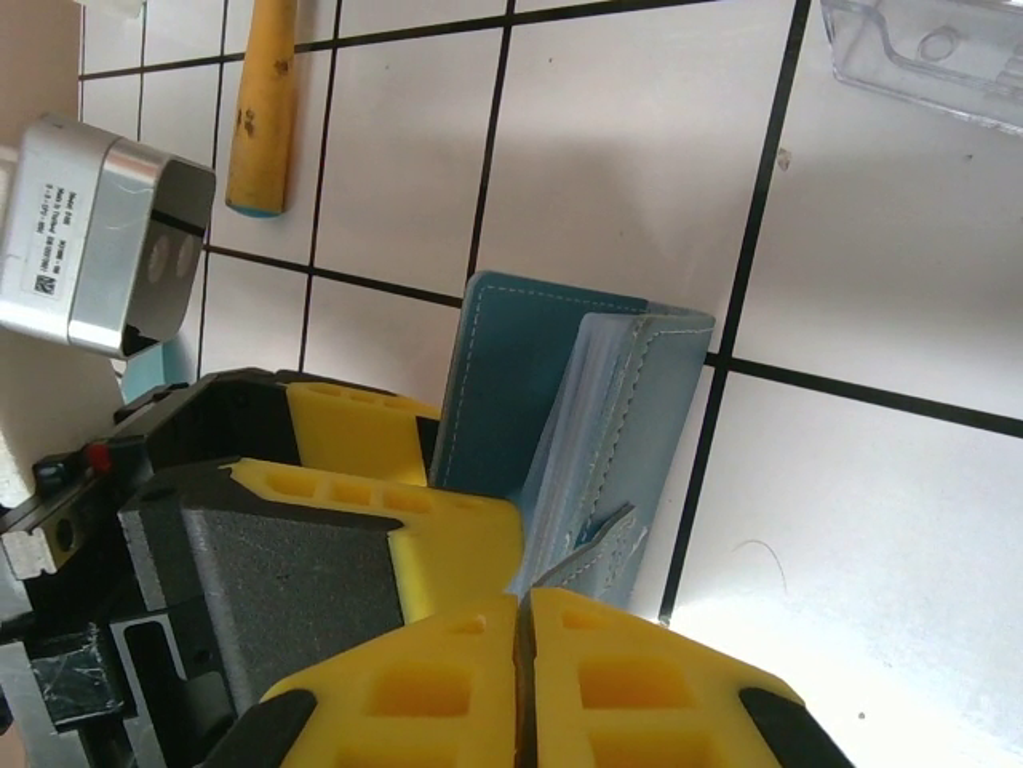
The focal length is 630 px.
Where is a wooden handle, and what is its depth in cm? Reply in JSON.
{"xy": [261, 148], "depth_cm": 28.2}
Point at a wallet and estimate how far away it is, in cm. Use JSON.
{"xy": [549, 367], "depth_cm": 15.4}
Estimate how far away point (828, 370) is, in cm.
16.2
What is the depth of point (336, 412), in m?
0.190
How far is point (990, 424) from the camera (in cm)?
14.2
